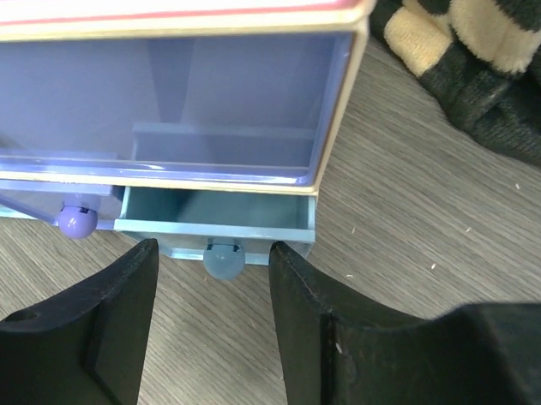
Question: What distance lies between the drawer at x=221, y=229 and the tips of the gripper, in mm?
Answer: 15

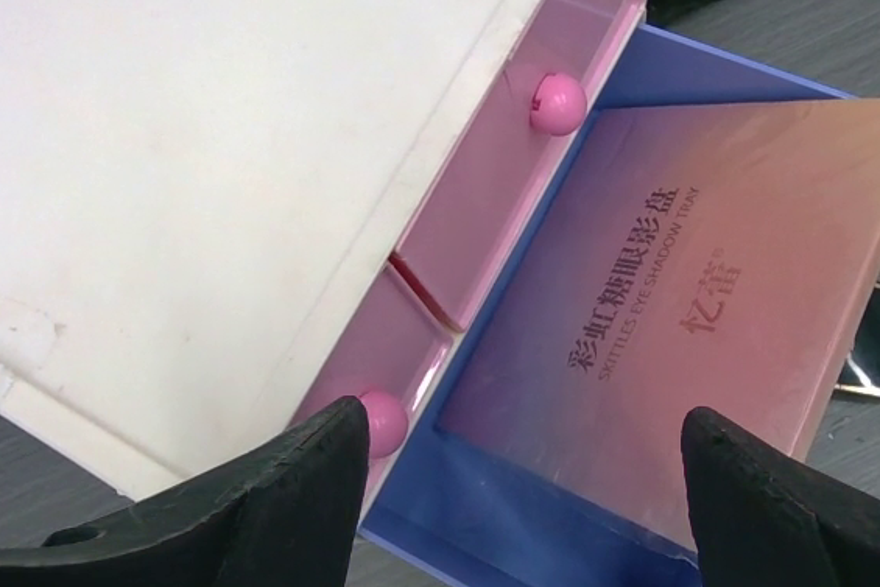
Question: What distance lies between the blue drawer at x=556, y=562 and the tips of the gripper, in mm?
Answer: 154

